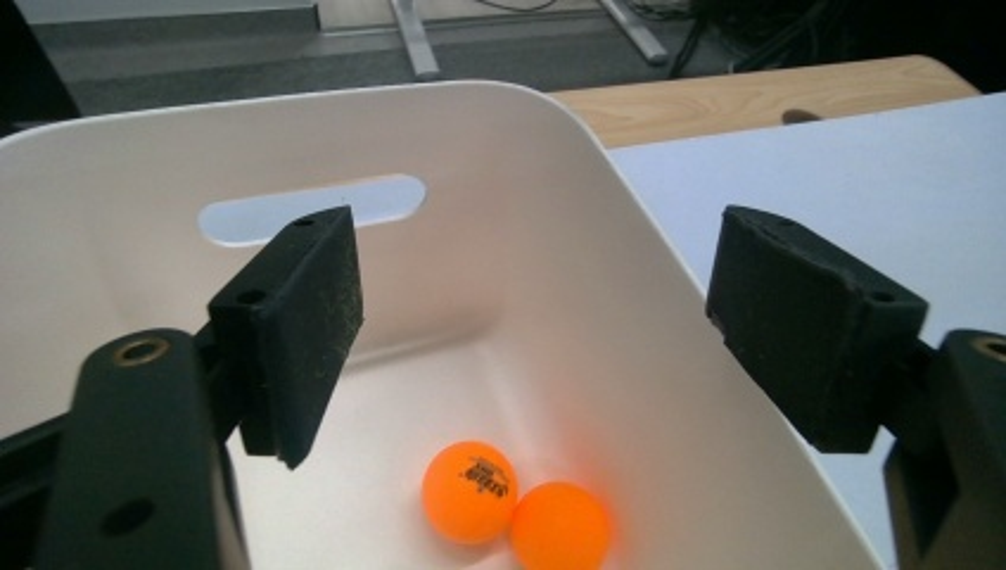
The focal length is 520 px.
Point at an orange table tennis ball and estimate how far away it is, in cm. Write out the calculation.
Position in the image: (470, 480)
Opposite edges: (423, 492), (516, 492)
Size in pixels = 516 - 423 = 93 px
Real size ≈ 3.9 cm
Depth = focal length × real size / size in pixels = 520 × 3.9 / 93 = 21.8 cm
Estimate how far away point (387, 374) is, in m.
0.266
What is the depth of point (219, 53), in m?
1.469
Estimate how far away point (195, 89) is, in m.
1.372
